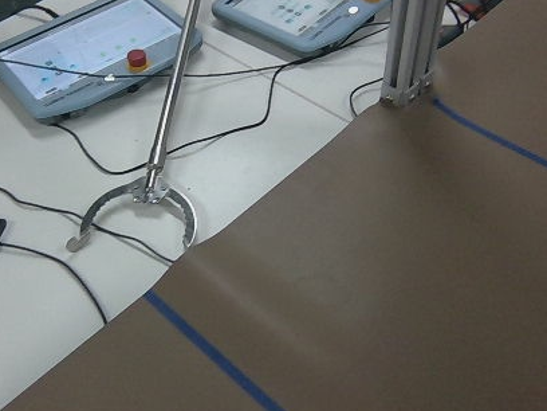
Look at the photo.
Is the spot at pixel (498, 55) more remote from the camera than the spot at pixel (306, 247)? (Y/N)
Y
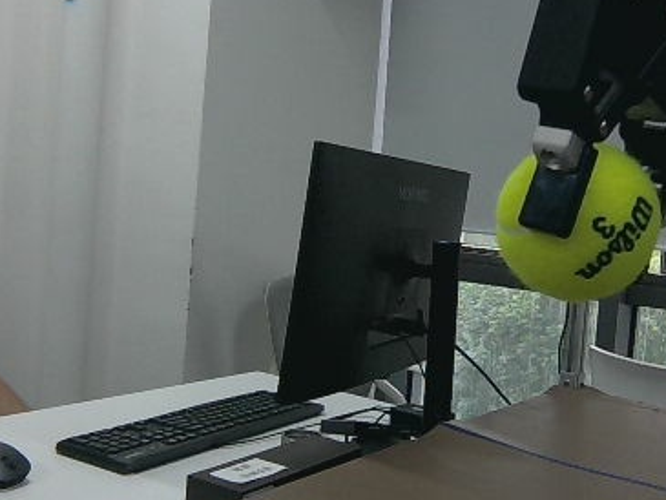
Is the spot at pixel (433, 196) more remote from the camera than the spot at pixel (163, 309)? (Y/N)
N
